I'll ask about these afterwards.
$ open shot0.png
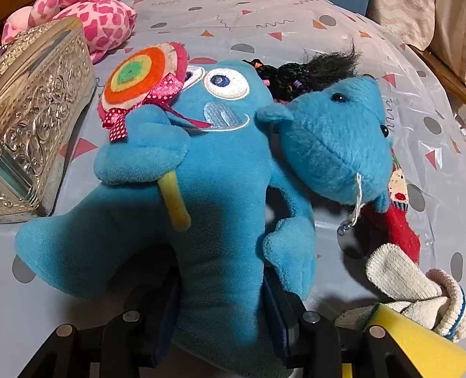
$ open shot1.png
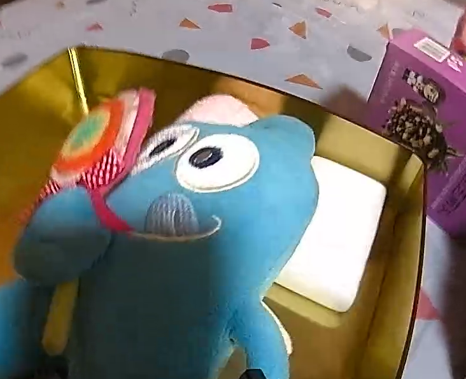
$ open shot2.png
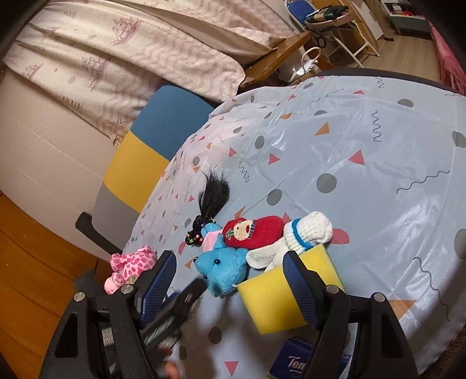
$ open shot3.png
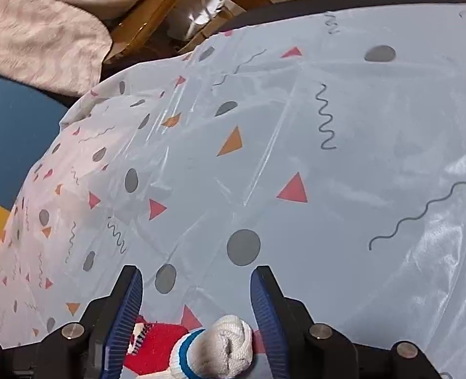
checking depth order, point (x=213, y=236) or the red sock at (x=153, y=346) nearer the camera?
It looks like the red sock at (x=153, y=346) is nearer.
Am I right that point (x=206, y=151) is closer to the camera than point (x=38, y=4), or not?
Yes.
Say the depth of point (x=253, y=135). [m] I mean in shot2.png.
The depth is 0.383 m.
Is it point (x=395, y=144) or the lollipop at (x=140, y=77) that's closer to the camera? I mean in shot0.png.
The lollipop at (x=140, y=77), by the look of it.
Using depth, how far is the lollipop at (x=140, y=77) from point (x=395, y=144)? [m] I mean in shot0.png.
Straight line: 0.249 m.
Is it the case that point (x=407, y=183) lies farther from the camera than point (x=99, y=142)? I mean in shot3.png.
No.
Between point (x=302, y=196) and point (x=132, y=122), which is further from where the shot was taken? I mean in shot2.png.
I think point (x=132, y=122).
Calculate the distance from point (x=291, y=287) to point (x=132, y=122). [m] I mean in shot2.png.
Around 1.204 m.
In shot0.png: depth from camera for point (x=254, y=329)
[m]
Its depth is about 0.082 m.
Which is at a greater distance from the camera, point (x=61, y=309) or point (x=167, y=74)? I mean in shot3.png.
It would be point (x=167, y=74).
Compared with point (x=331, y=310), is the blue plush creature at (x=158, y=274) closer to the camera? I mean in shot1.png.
Yes.
